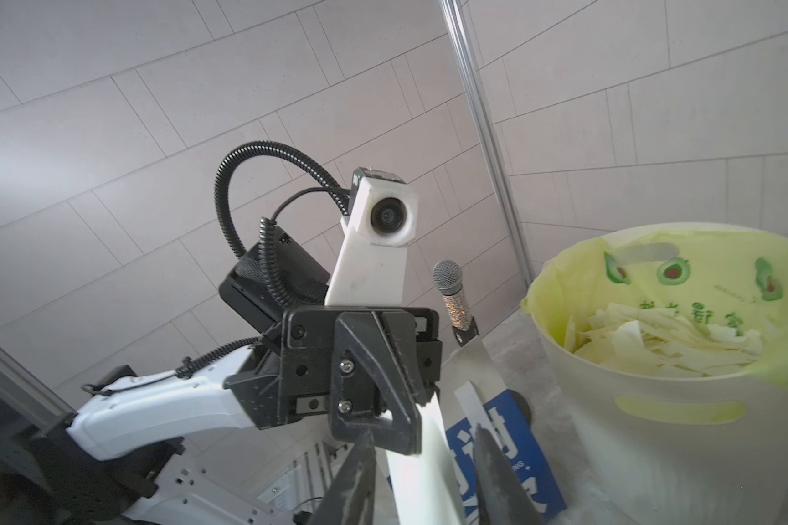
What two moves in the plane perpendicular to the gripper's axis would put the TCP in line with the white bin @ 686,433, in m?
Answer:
0.235 m to the right, then 0.158 m down.
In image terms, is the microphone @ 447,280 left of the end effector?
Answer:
No.
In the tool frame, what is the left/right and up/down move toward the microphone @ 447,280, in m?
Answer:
0.033 m to the right, then 0.144 m down.
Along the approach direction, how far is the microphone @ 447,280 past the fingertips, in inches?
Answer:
14.2 in.
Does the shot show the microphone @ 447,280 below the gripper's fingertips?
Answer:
No.
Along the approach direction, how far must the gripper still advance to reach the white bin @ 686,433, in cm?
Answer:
12.3 cm.
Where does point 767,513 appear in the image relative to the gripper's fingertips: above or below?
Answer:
Below.
